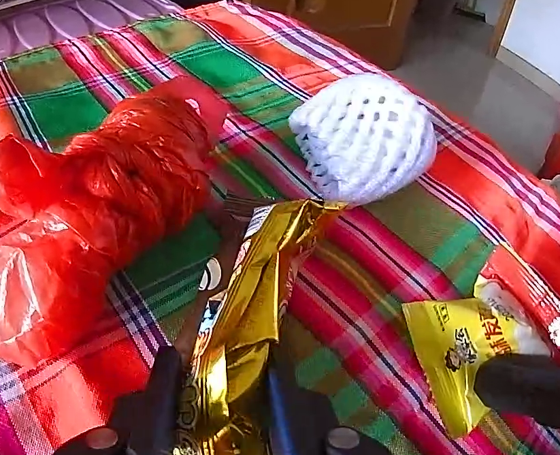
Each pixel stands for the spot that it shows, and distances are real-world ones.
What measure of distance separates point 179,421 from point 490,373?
0.096 meters

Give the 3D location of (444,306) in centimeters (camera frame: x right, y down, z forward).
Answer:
(5.9, 2.7, 14.0)

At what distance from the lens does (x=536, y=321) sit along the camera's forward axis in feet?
0.413

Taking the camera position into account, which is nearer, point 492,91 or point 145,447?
point 145,447

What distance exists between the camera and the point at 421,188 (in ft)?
0.697

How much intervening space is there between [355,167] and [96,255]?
102 mm

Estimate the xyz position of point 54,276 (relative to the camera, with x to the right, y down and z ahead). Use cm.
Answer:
(-6.3, 1.4, 10.5)

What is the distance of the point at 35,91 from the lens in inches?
8.73

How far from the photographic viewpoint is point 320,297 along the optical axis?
0.155 metres

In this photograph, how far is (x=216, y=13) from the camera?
1.109 ft

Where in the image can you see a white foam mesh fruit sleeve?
(365, 137)

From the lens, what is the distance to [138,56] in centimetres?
27.0

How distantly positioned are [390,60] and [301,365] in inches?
65.71

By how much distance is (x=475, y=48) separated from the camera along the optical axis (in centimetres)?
226.7

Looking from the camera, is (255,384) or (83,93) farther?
(83,93)

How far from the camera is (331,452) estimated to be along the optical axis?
0.073m

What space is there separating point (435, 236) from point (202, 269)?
10.9 cm

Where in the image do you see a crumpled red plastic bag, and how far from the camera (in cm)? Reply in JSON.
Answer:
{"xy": [107, 196], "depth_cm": 12.0}

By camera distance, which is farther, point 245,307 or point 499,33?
point 499,33
